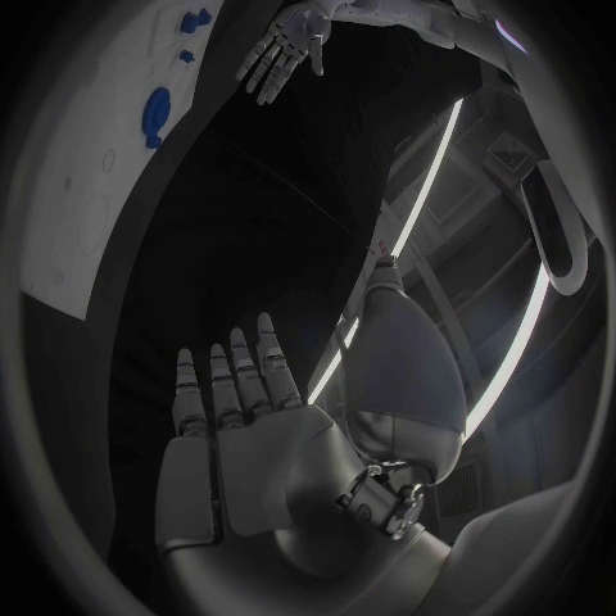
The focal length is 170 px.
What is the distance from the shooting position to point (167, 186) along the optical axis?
31.8 cm

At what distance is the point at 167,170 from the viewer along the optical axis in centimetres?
27.9
